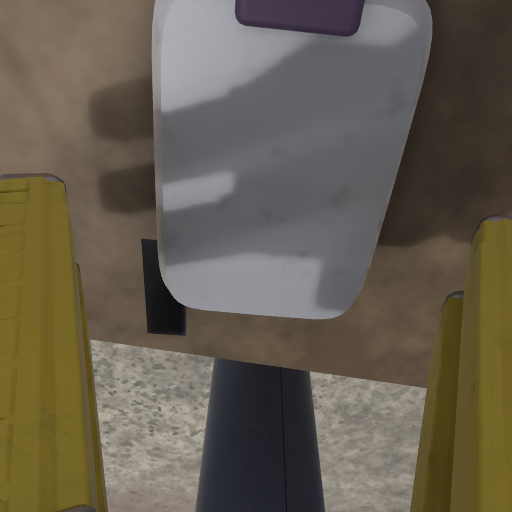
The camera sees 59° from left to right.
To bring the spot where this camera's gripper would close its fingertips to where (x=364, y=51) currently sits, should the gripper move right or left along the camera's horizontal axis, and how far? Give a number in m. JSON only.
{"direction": "right", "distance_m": 0.024}

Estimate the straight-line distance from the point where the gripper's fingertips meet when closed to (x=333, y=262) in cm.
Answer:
2.4

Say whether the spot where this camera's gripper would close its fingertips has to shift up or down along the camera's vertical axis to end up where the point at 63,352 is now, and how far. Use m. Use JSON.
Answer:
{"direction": "down", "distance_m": 0.018}

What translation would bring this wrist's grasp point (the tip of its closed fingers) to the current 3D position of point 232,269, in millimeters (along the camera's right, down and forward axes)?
(-12, 6, 10)

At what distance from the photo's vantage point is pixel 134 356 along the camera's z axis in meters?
1.476

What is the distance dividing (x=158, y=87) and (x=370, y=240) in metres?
0.081

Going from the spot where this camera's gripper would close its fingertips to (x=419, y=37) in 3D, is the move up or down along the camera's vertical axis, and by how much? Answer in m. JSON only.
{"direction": "up", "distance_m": 0.055}

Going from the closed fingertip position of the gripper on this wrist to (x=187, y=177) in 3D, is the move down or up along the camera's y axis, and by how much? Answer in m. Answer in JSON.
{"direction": "up", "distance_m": 0.023}

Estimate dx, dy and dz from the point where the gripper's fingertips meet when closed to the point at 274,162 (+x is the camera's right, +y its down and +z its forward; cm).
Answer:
(0.1, -2.7, -1.2)

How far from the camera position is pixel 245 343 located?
225 mm

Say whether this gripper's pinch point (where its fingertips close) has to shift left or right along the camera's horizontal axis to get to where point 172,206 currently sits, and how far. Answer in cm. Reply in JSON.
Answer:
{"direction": "left", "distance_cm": 3.1}

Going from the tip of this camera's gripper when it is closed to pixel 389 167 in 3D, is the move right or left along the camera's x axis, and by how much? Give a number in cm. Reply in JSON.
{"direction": "right", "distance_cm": 3.6}

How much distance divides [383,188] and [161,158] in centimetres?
6.9

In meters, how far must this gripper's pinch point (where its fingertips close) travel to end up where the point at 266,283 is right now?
0.017

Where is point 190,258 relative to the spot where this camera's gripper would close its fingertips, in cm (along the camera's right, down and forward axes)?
(-2.7, 0.2, 0.7)

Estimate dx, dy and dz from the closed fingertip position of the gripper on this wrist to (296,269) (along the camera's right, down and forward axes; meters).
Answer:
(0.010, 0.006, 0.009)

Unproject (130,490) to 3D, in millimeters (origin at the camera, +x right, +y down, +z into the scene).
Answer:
(-539, 1007, 1923)

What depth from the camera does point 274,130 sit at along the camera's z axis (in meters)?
0.129

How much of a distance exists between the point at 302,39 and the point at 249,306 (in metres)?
0.091

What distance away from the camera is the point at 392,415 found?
1622 millimetres
